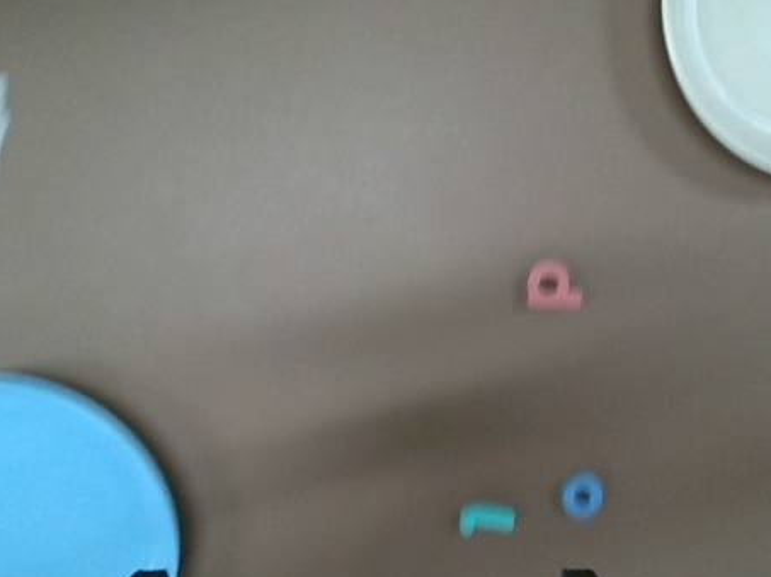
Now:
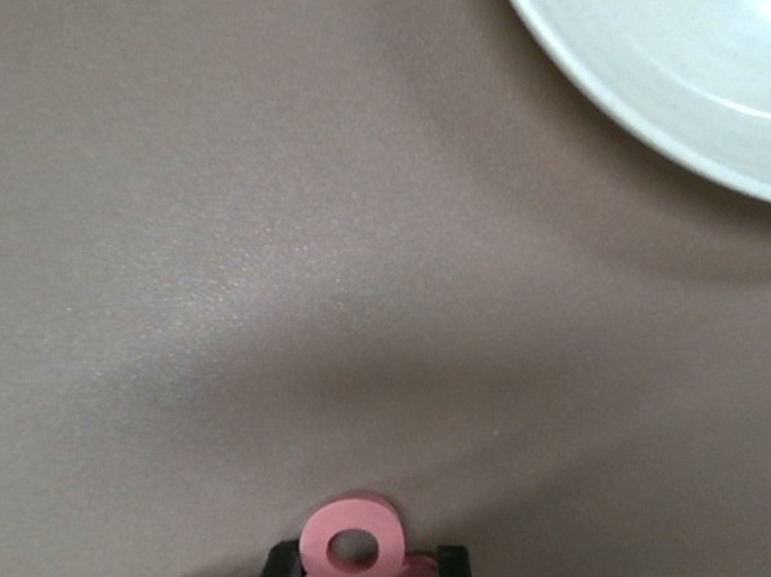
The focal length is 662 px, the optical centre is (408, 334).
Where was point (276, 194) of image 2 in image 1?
[556, 133]
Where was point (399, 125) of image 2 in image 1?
[612, 108]
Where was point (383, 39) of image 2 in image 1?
[611, 69]
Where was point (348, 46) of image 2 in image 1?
[595, 71]
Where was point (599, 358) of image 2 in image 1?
[680, 221]
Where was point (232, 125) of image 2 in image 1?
[542, 100]
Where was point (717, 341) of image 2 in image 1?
[732, 221]
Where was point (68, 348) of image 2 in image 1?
[464, 187]
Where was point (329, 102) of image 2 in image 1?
[584, 95]
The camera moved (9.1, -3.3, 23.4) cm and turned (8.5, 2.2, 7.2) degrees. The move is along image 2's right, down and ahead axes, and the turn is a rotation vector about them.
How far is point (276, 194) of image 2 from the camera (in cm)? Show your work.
Match in image 1: (556, 133)
Lens distortion: small
Without the rotation = (556, 133) rotated by (-8.5, -2.2, -7.2) degrees = (506, 223)
Parallax in x = 506 - 276 = 230 px
Pixels from centre = 506 - 408 = 98 px
Depth = (focal length × move right - pixels from centre × move ahead) / parallax = (662 × 9.1 - 98 × 23.4) / 230 = (6024.2 - 2293.2) / 230 = 3731 / 230 = 16.2 cm
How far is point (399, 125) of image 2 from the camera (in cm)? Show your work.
Match in image 1: (612, 108)
Lens distortion: small
Without the rotation = (612, 108) rotated by (-8.5, -2.2, -7.2) degrees = (555, 194)
Parallax in x = 555 - 399 = 156 px
Pixels from centre = 555 - 408 = 147 px
Depth = (focal length × move right - pixels from centre × move ahead) / parallax = (662 × 9.1 - 147 × 23.4) / 156 = (6024.2 - 3439.8) / 156 = 2584.4 / 156 = 16.6 cm
